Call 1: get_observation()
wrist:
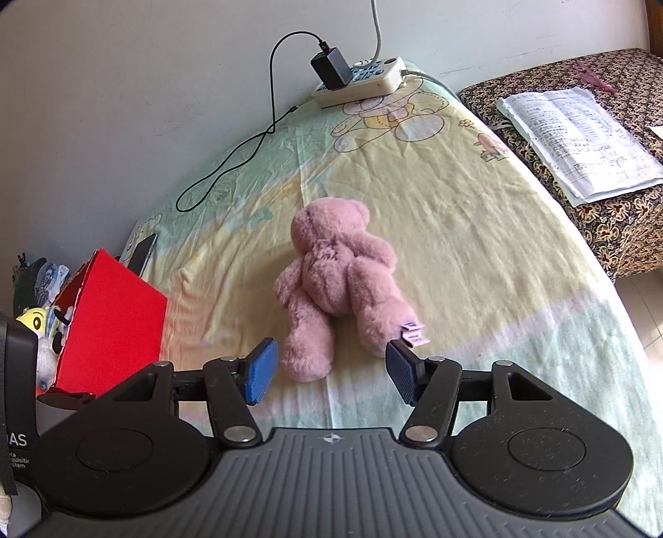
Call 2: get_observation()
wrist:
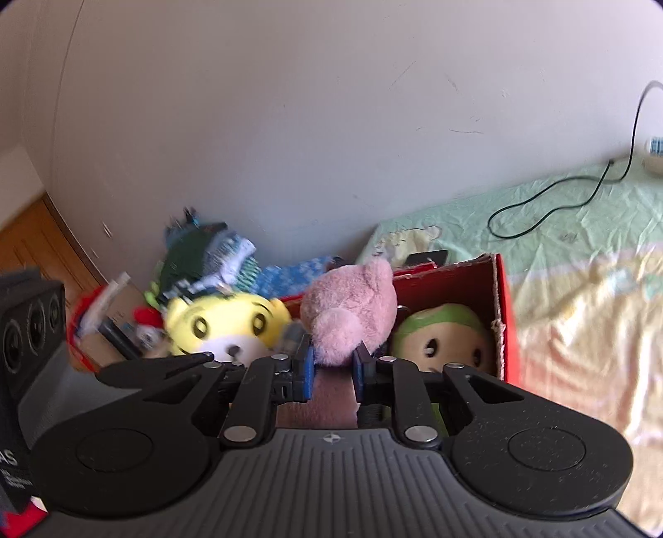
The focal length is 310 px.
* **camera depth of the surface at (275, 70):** 54.3cm
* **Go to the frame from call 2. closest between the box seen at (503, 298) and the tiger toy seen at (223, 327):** the box
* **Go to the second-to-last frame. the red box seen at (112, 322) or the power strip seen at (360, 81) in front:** the red box
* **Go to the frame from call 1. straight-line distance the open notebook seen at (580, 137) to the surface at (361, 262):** 44.5cm
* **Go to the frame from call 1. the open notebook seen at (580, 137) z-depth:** 34.1cm
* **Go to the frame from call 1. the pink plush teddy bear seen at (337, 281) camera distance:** 22.1cm
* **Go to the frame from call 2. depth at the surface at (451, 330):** 19.0cm
